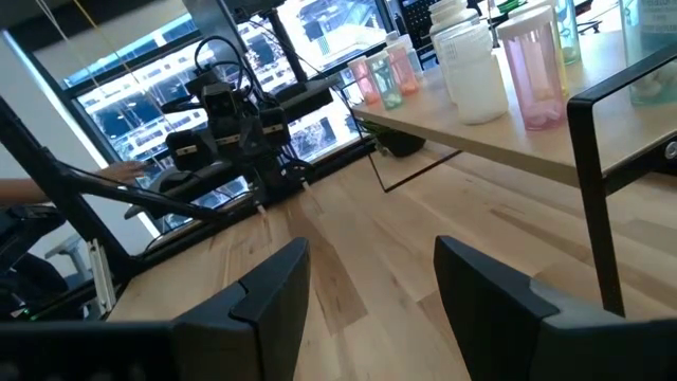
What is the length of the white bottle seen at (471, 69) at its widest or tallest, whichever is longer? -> Approximately 6.3cm.
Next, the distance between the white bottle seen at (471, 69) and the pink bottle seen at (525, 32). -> Around 5.4cm, point to point.
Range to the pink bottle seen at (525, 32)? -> The camera is 17.3cm from the pink bottle seen at (525, 32).
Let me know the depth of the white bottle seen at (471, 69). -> Estimated at 22.6cm.
